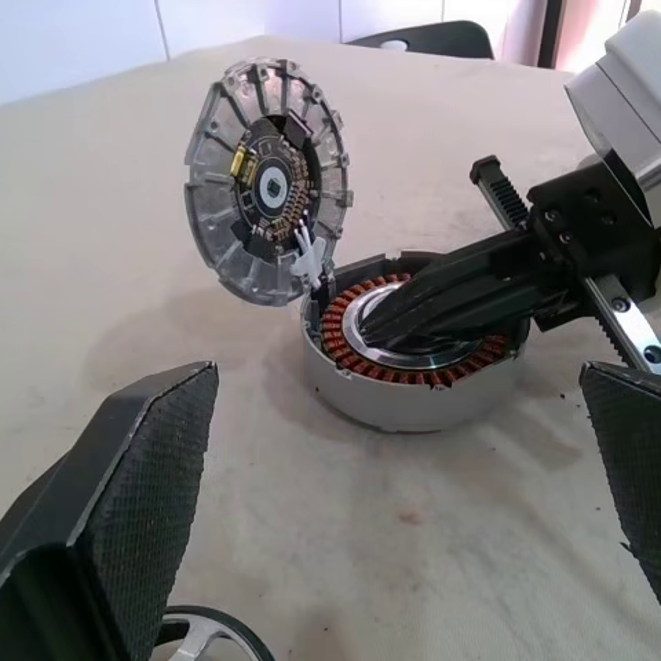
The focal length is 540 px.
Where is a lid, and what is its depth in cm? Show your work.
Location: (267, 196)
Endpoints: (269, 59), (269, 305)
Size in the image = 305 − 59 = 246 px
Physical size ≈ 8.3 cm
Distance from the camera = focal length × physical size / size in the image = 540 × 8.3 / 246 = 18.2 cm
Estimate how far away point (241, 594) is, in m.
0.150
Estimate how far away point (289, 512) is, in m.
0.171
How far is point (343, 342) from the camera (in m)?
0.203
